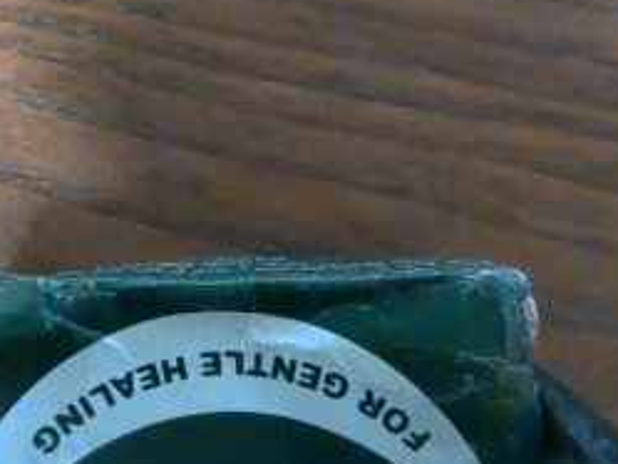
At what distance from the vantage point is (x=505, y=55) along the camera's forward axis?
0.112 meters

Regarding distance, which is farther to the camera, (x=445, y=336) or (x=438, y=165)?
(x=438, y=165)

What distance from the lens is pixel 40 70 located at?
10.7 cm

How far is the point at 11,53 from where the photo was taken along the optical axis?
0.107m

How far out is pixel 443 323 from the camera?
8.1 centimetres

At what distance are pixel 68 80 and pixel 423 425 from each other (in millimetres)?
65

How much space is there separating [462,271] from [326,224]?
2.8 centimetres

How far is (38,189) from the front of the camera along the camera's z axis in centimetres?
10.5

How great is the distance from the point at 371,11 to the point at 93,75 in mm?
40

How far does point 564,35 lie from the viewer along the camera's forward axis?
0.114 m

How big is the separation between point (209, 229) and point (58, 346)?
0.114 feet

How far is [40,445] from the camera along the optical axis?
0.240ft

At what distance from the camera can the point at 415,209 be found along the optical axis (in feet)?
0.357

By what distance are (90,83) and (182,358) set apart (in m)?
0.049

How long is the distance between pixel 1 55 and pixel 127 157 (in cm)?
2.3

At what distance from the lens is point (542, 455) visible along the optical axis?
8.2 centimetres

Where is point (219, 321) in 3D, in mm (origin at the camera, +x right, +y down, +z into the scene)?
(-9, 8, 77)

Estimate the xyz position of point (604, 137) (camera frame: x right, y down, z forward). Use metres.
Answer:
(0.039, -0.013, 0.112)

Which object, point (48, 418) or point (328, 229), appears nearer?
point (48, 418)

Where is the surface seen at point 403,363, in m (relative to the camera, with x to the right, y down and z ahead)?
(0.009, 0.012, 0.079)

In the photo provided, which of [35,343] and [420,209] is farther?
[420,209]
